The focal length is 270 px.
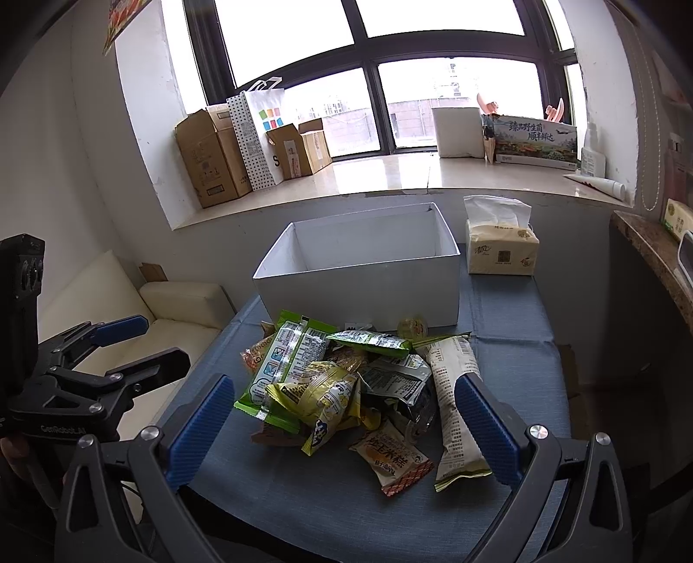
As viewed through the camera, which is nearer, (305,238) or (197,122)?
(305,238)

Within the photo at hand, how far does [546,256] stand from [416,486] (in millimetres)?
563

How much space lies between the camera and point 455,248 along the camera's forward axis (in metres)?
0.32

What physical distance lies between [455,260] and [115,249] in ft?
4.86

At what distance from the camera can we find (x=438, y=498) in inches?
7.65

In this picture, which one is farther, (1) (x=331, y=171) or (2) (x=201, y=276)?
(2) (x=201, y=276)

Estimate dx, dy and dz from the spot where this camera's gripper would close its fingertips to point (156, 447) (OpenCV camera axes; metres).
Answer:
(-0.058, 0.009, -0.072)

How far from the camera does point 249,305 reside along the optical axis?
0.54 m

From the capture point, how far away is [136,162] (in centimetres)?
67.8

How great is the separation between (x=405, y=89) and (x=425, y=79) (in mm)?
97

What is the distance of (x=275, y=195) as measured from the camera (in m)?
0.76

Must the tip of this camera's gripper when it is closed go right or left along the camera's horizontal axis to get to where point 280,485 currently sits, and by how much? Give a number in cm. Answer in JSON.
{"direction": "left", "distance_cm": 7.0}

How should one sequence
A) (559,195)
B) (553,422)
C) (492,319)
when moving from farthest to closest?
1. (559,195)
2. (492,319)
3. (553,422)

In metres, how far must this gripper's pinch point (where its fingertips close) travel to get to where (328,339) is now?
0.21

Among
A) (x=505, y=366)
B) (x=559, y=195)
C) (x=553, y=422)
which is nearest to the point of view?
(x=553, y=422)

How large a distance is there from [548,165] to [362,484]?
0.93m

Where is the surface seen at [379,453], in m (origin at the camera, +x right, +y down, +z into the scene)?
(0.038, 0.155, 0.236)

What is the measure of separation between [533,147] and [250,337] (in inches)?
36.06

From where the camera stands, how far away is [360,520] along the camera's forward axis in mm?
195

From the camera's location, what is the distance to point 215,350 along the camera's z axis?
0.45 metres

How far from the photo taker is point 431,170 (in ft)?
2.07

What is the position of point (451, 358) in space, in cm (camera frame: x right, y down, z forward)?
(12.0, 6.5, 27.0)

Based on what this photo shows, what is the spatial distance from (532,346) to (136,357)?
4.423 feet

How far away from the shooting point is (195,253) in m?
0.89

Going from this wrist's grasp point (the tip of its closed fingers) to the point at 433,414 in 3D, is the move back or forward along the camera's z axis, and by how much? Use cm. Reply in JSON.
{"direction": "forward", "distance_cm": 11.0}

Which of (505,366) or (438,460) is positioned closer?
(438,460)

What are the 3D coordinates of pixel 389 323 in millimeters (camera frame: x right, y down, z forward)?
(70, 35, 384)
